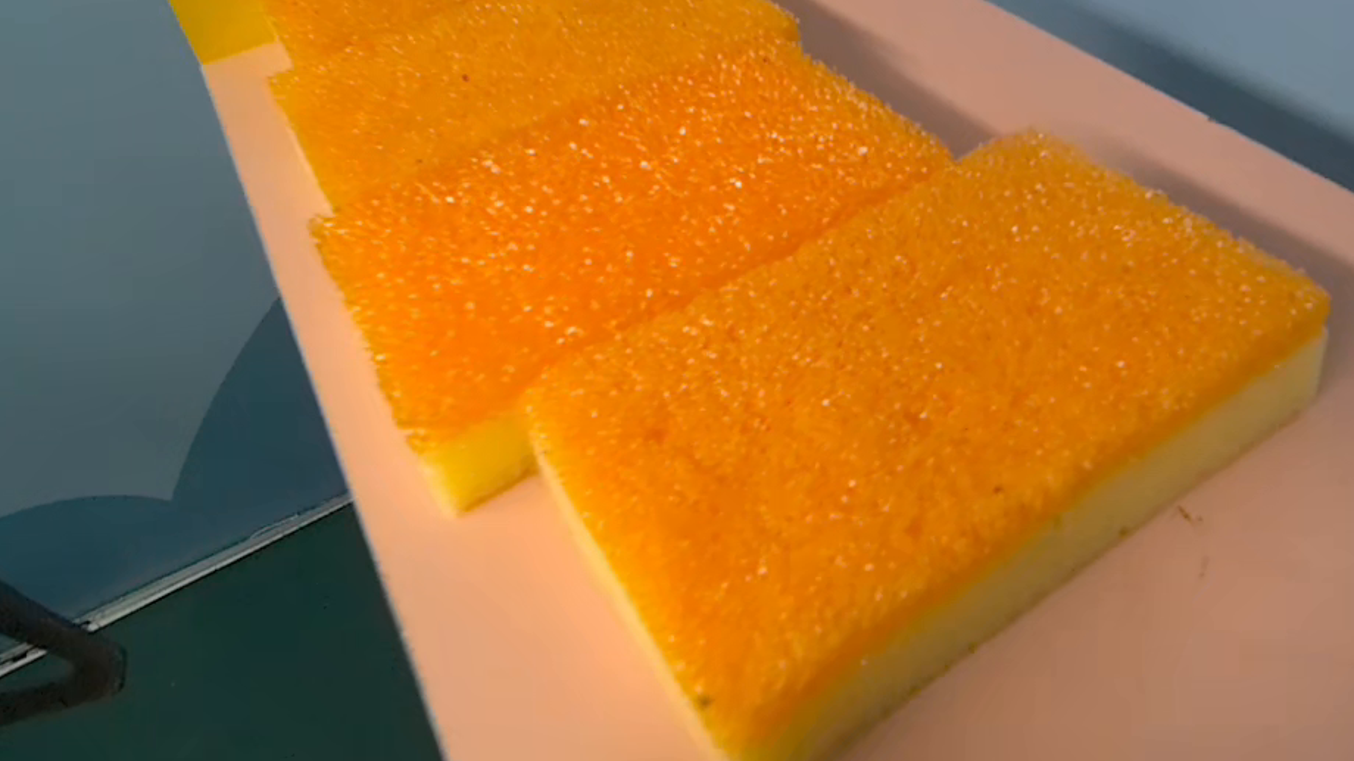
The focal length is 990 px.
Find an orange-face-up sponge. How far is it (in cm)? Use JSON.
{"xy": [880, 439], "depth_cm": 14.9}
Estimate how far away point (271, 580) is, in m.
0.699
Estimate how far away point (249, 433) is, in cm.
73.2
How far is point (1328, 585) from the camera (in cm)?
14.6
